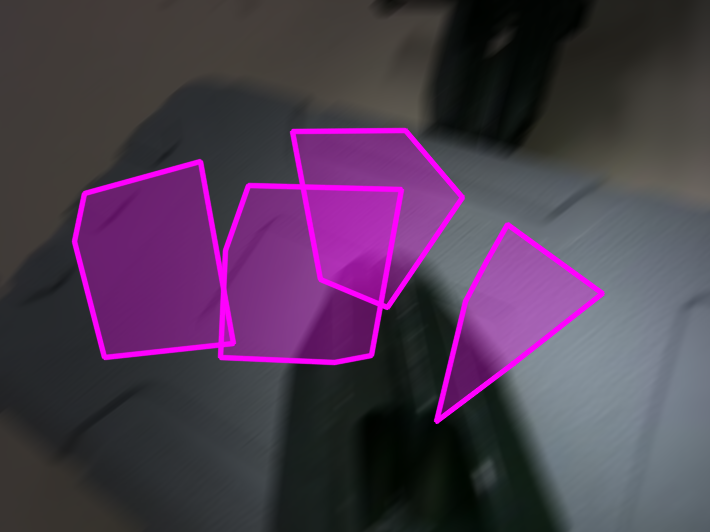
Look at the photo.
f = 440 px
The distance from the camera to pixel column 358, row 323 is 0.067 m.
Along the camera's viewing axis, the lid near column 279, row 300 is 0.105 m out.
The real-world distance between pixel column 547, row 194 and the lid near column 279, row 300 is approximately 0.070 m.
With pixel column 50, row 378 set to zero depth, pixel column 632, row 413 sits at -0.024 m.
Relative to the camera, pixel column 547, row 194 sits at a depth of 0.104 m.
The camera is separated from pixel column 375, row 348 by 0.063 m.
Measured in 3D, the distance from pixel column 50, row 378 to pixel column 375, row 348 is 0.087 m.
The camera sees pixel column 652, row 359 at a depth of 0.083 m.
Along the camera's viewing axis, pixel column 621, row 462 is 0.076 m out.
